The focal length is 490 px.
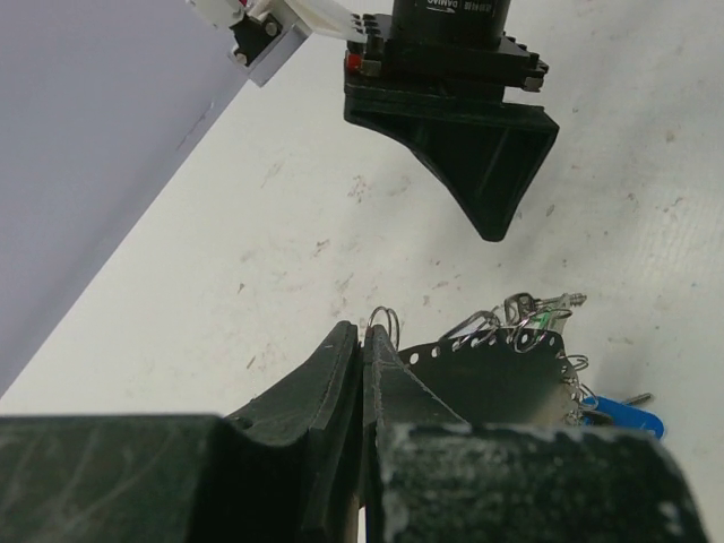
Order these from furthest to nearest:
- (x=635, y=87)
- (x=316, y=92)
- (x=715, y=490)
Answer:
(x=316, y=92), (x=635, y=87), (x=715, y=490)

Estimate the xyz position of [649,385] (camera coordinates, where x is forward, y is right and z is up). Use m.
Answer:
(0.265, 0.161, -0.063)

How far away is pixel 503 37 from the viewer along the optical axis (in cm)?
24.8

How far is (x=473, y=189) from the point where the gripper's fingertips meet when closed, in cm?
14.0

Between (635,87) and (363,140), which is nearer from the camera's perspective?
(635,87)

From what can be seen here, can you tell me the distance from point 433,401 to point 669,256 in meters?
0.280

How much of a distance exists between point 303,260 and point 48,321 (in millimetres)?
444

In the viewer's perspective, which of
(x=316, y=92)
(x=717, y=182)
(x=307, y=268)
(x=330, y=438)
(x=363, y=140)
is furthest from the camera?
(x=316, y=92)

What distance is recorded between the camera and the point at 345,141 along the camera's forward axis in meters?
0.536

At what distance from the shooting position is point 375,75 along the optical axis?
8.75 inches

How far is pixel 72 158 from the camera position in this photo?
0.667m

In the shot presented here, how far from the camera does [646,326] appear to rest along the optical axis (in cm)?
28.1

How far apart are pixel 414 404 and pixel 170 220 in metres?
0.626

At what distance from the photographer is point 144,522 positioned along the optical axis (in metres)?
0.030

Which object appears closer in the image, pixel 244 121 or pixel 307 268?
pixel 307 268

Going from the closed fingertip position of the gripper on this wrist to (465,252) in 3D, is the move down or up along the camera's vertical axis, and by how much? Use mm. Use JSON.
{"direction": "up", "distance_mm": 33}

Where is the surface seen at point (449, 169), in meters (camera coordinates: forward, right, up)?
(0.251, 0.045, 0.053)

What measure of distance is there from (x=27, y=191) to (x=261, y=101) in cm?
32.3

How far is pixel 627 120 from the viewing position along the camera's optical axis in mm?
365

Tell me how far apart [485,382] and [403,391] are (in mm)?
93

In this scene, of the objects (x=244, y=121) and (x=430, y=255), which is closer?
(x=430, y=255)

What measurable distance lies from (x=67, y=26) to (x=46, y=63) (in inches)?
2.12

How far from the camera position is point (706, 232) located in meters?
0.292

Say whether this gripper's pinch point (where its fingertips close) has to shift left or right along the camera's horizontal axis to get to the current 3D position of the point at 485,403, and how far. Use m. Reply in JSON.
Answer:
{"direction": "right", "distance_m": 0.045}

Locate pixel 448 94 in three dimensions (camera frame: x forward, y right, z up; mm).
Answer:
(223, 40, 81)

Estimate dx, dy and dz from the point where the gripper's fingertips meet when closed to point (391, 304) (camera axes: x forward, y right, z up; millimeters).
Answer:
(238, 24, -8)

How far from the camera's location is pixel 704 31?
37.3 centimetres
